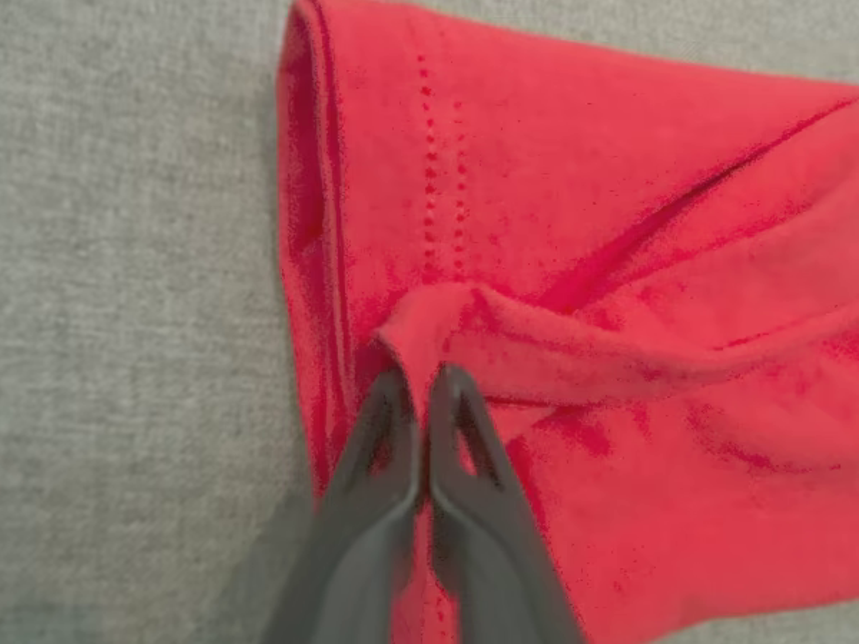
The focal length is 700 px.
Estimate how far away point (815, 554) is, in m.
0.144
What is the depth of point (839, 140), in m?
0.146
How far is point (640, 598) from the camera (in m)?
0.124
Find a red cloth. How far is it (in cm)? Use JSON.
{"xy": [832, 410], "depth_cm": 14.3}
